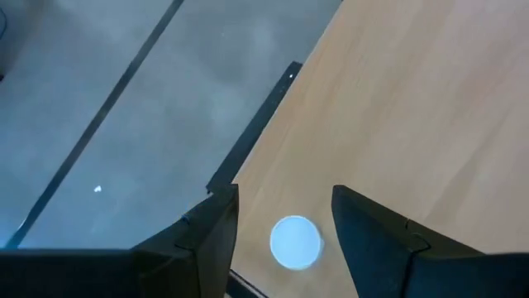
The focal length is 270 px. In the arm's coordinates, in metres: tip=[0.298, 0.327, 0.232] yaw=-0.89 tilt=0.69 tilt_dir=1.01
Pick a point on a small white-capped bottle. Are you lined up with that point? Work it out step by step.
Small white-capped bottle: pixel (297, 242)
Spot straight below the gripper: (314, 213)
Offset right in the picture ≈ -0.004 m
Offset up in the picture ≈ -0.019 m
Picture right, in the arm's axes = (cos(yaw), sin(yaw)) = (cos(-0.89), sin(-0.89)) = (0.629, -0.777)
Picture up, in the arm's axes = (-sin(yaw), cos(yaw)) = (0.777, 0.629)
Move = offset right × picture right + offset up × picture up = -0.004 × (0.629, -0.777) + (-0.019) × (0.777, 0.629) = (-0.017, -0.009) m
Goal = tip + move = (0.298, 0.327) + (-0.017, -0.009) = (0.281, 0.318) m
Distance to move = √((-0.017)² + (-0.009)²) = 0.019 m
Lined up (within 0.02 m)? 0.019 < 0.02, so yes
